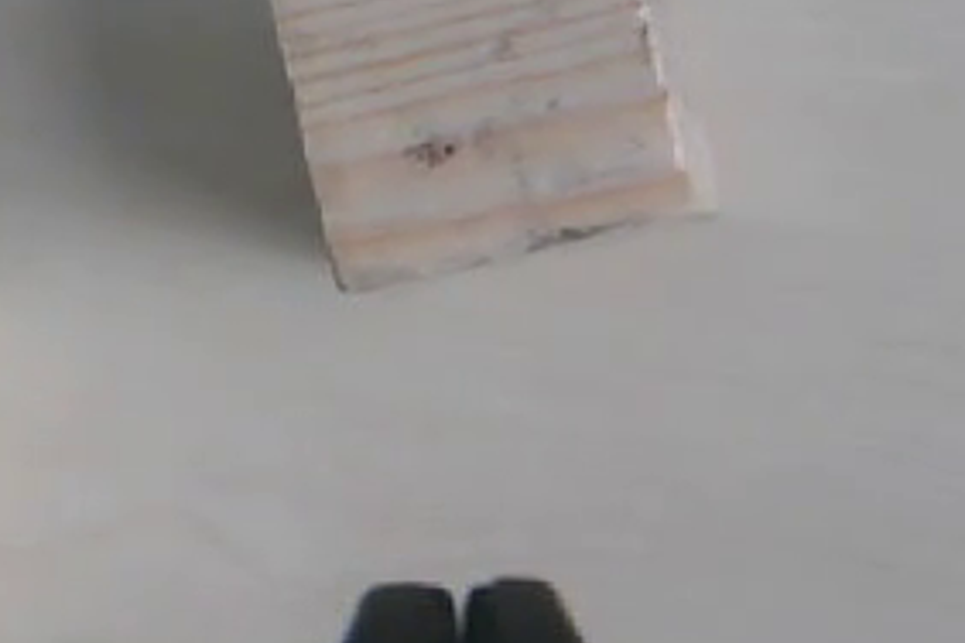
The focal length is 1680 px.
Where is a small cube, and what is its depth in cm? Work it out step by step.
Location: (487, 104)
Edges: (304, 123), (656, 35)
Size in pixels = √((656 − 304)² + (123 − 35)²) = 363 px
Actual size ≈ 4.9 cm
Distance = focal length × actual size ÷ size in pixels = 1680 × 4.9 ÷ 363 = 22.7 cm
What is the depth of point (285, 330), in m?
0.280
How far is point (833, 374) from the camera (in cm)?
26.0
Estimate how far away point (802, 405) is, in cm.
26.1
